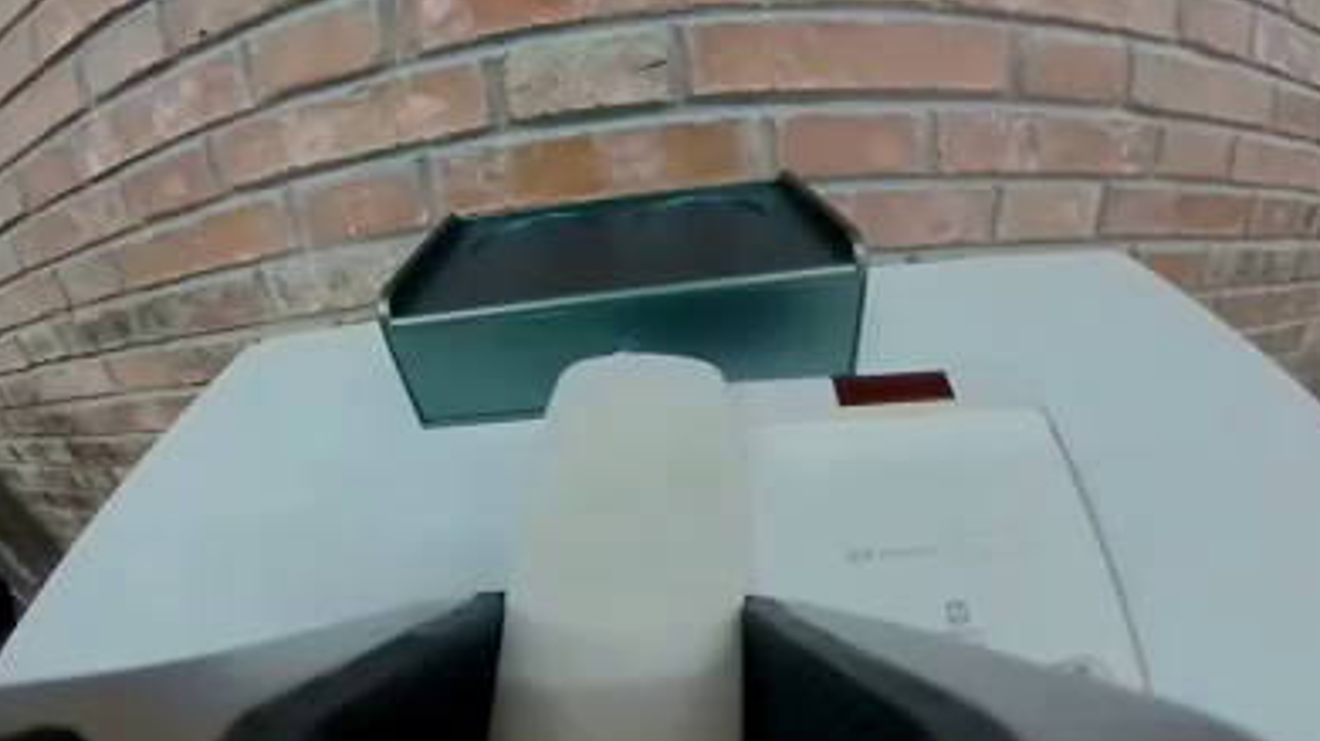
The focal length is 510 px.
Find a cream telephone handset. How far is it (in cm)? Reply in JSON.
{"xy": [624, 499], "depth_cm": 10.9}
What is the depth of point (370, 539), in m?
0.224
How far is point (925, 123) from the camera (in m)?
0.319
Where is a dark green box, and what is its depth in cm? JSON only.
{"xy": [624, 289], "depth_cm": 23.9}
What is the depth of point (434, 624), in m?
0.089
